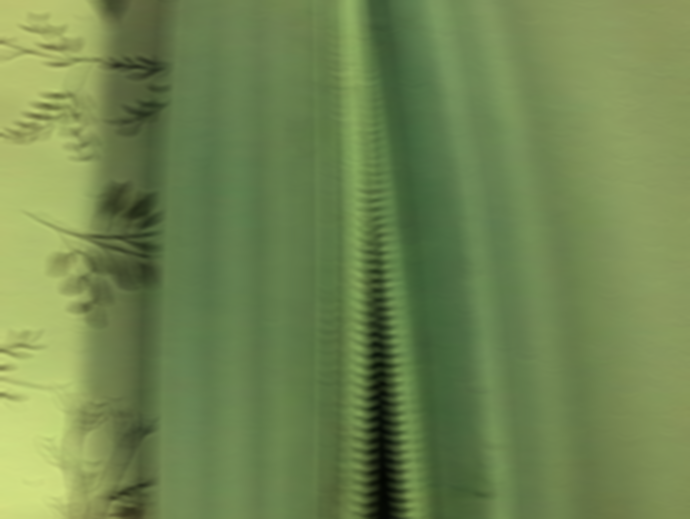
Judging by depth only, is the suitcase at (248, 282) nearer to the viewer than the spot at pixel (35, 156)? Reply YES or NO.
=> YES
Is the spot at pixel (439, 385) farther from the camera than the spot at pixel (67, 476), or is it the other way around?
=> the spot at pixel (67, 476)
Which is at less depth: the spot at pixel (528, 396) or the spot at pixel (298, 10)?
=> the spot at pixel (528, 396)
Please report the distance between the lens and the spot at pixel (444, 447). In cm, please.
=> 11.0 cm
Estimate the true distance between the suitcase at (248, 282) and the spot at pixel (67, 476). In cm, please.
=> 10.0 cm
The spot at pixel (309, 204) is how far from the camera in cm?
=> 12.9 cm
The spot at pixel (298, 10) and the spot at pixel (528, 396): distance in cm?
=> 8.5 cm
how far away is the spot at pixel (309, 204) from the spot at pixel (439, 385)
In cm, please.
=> 4.1 cm
